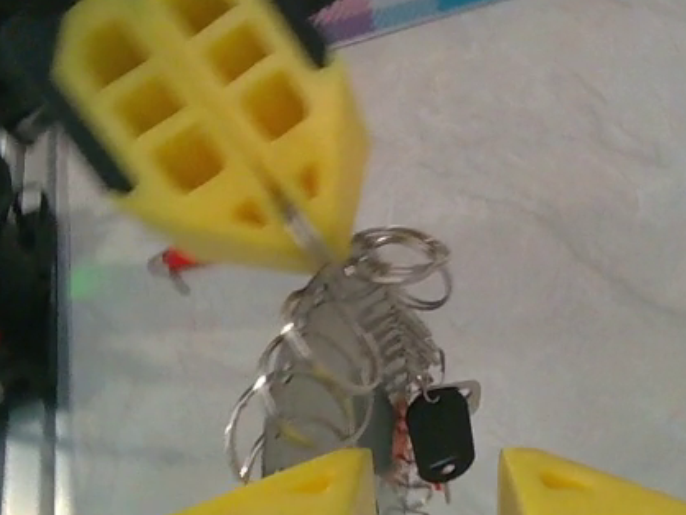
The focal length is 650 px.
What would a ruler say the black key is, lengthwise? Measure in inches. roughly 0.8 in
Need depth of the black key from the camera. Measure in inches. roughly 5.2 in
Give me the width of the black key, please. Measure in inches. roughly 0.5 in
